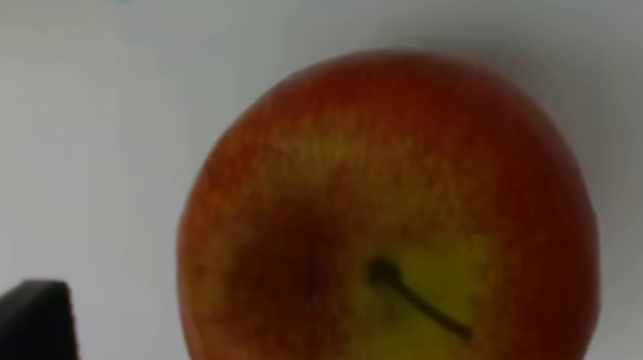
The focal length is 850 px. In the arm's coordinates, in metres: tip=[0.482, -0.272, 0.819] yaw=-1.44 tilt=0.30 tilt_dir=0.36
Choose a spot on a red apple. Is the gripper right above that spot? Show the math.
Red apple: at (386, 249)
Spot straight below the gripper: (423, 280)
Error right in the image ≈ -0.006 m
Error up in the image ≈ 0.005 m
Image right, in the arm's axes = (cos(yaw), sin(yaw)) = (cos(-1.44), sin(-1.44)) = (0.130, -0.991)
Image up, in the arm's axes = (-sin(yaw), cos(yaw)) = (0.991, 0.130)
Move = error right × image right + error up × image up = -0.006 × (0.130, -0.991) + 0.005 × (0.991, 0.130) = (0.004, 0.007) m
New position = tip + move = (0.482, -0.272) + (0.004, 0.007) = (0.486, -0.265) m
Distance to move = √(0.004² + 0.007²) = 0.008 m
Lined up (within 0.02 m)? 0.008 < 0.02, so yes
